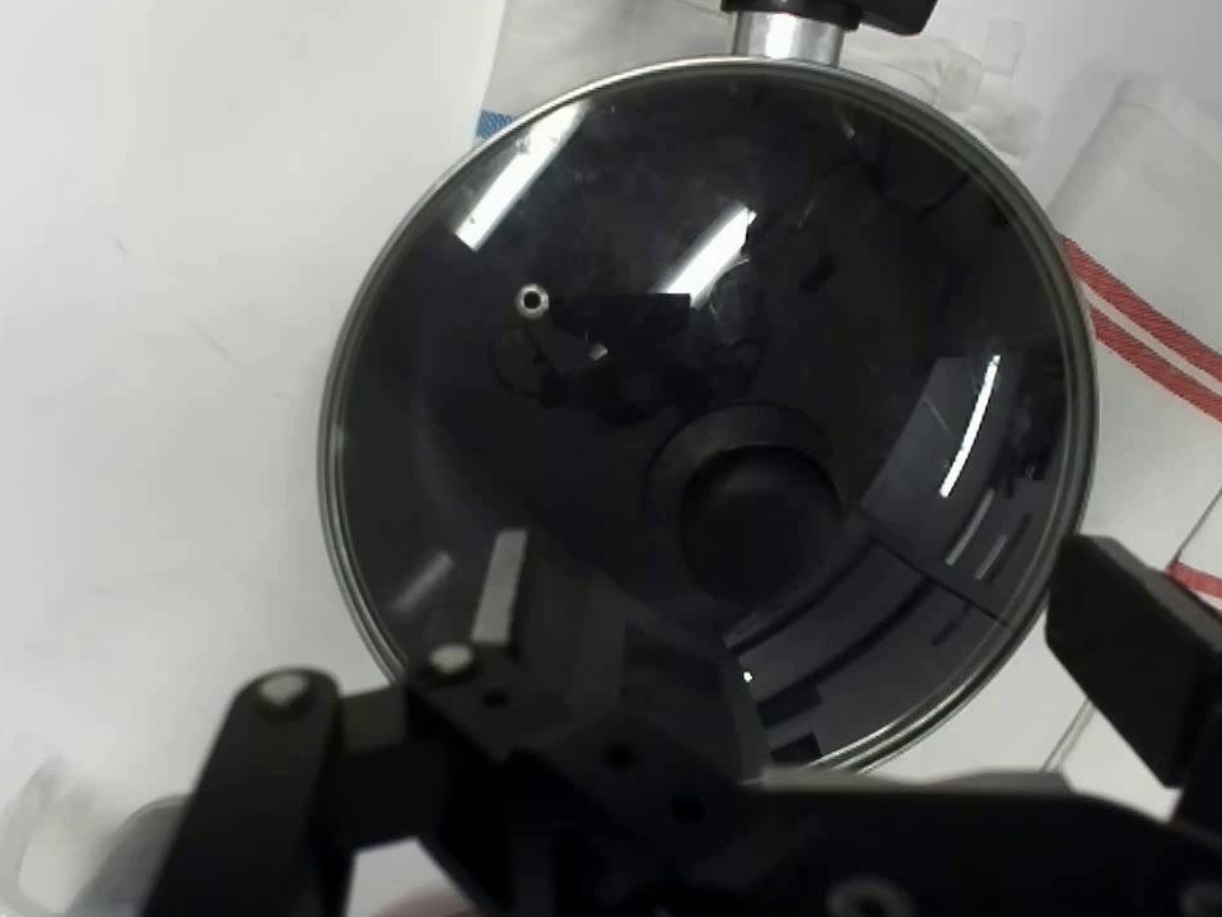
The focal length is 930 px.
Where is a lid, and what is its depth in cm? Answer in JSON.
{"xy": [708, 422], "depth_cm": 26.1}
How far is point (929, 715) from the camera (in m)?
0.318
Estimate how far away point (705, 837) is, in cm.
8.1
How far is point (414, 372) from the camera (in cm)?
30.1
